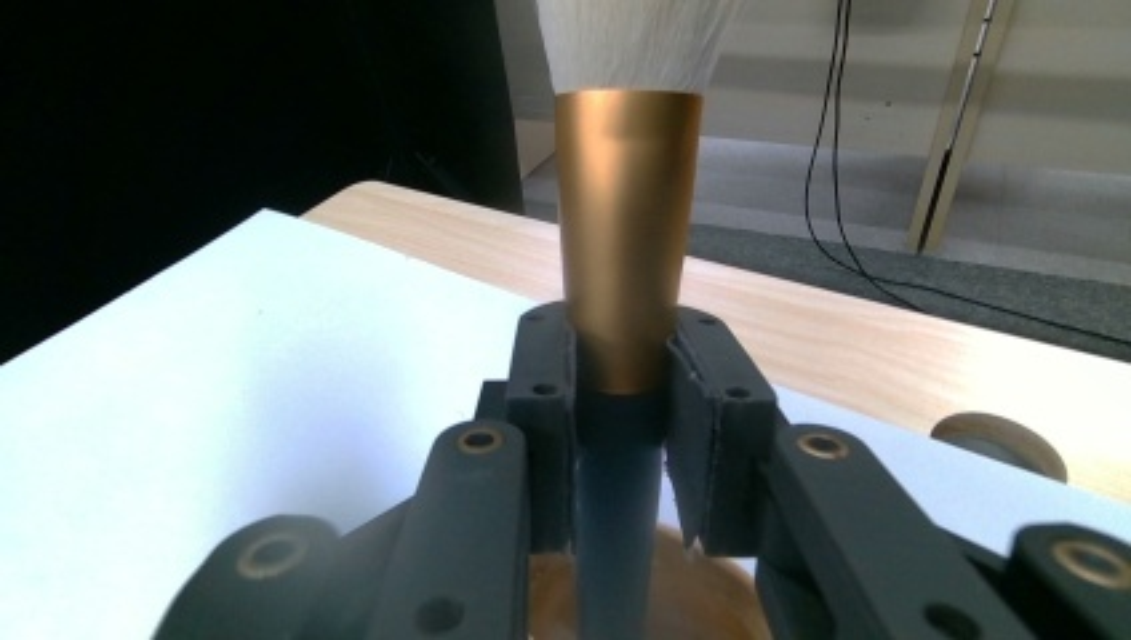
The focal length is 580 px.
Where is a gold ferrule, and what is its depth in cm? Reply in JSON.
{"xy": [625, 126], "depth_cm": 7.0}
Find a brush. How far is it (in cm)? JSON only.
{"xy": [630, 46], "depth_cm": 6.9}
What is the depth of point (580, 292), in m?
0.08
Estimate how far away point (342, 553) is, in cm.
6.0
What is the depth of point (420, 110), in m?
1.29
